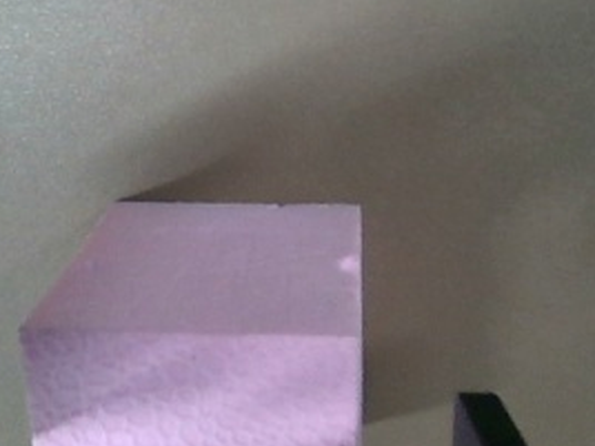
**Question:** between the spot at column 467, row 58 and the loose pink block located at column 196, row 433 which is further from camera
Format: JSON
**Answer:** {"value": "spot at column 467, row 58"}

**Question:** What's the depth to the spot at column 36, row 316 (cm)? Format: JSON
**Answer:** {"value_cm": 15.5}

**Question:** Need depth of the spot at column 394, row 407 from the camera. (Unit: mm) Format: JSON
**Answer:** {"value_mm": 224}

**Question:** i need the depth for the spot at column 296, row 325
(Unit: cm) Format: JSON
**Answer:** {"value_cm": 15.2}

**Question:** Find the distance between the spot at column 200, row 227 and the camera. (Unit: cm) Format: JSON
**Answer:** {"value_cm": 19.1}

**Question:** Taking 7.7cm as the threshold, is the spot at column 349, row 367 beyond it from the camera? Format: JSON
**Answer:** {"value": true}

